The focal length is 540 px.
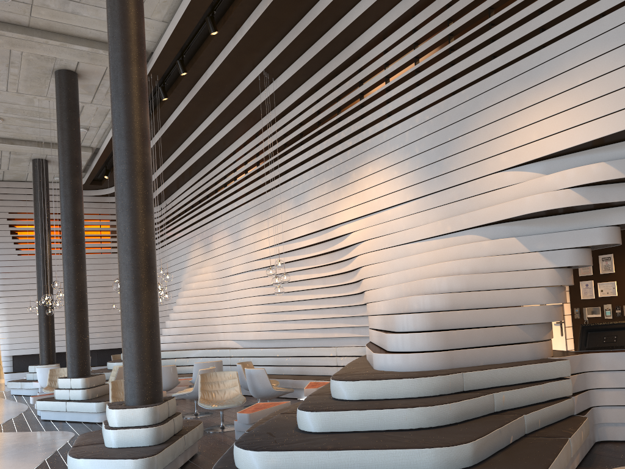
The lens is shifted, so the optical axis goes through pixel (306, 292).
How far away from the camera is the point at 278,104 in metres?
9.90

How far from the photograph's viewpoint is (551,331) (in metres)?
5.57

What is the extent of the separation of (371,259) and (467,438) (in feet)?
13.7

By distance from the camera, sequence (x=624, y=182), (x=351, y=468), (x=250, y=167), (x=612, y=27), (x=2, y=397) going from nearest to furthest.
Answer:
(x=351, y=468) < (x=612, y=27) < (x=624, y=182) < (x=250, y=167) < (x=2, y=397)

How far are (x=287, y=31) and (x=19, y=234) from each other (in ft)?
43.6

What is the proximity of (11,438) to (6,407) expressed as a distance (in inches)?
164

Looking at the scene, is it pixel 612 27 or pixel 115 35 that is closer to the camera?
pixel 612 27

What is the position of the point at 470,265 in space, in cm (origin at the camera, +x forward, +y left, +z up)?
(568, -173, 29)

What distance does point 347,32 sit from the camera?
7520mm

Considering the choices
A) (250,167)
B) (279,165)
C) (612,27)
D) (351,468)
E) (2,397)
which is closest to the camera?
(351,468)

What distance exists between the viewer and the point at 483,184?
5.90 meters

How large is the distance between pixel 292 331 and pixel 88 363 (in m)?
3.69

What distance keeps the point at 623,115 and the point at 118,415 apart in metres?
5.24

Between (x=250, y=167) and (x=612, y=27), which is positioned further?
(x=250, y=167)

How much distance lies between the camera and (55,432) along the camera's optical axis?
798cm

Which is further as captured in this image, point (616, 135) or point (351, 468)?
point (616, 135)

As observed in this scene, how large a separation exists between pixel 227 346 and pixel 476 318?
7.91m

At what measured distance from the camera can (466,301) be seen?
17.5ft

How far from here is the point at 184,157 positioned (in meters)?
13.2

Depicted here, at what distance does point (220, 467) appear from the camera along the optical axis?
160 inches

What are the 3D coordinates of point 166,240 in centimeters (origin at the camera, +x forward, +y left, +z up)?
(1618, 421, 158)

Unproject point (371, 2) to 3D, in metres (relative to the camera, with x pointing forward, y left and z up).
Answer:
(6.89, -0.83, 3.72)

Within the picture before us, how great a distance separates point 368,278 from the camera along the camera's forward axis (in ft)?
25.9
